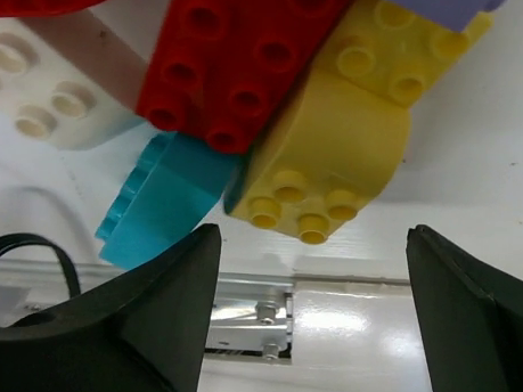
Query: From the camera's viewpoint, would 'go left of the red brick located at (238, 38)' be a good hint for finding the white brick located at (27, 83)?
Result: yes
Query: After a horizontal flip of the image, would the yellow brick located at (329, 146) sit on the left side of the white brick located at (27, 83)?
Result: yes
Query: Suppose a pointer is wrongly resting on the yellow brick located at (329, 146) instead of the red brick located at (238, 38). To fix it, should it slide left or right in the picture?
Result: left
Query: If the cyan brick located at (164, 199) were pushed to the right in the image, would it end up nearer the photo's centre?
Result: yes
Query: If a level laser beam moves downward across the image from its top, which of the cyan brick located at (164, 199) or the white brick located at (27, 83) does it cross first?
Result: the white brick
